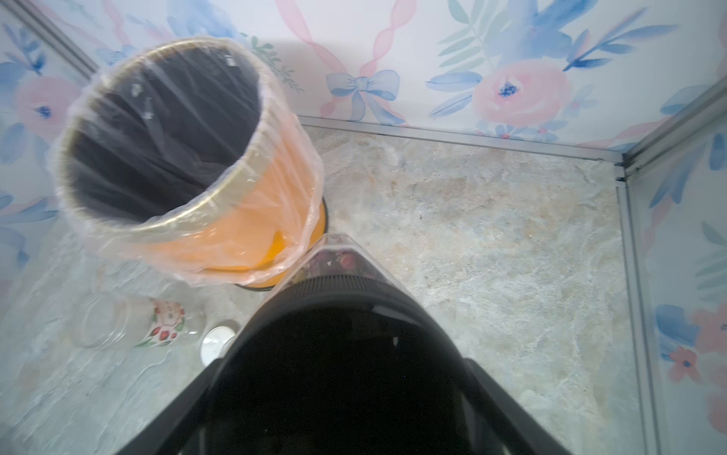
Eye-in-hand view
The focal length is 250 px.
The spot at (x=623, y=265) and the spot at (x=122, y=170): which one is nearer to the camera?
The nearer one is the spot at (x=122, y=170).
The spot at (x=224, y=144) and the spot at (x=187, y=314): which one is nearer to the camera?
The nearer one is the spot at (x=224, y=144).
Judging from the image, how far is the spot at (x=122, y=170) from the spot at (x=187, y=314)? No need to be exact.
Roughly 251 millimeters.
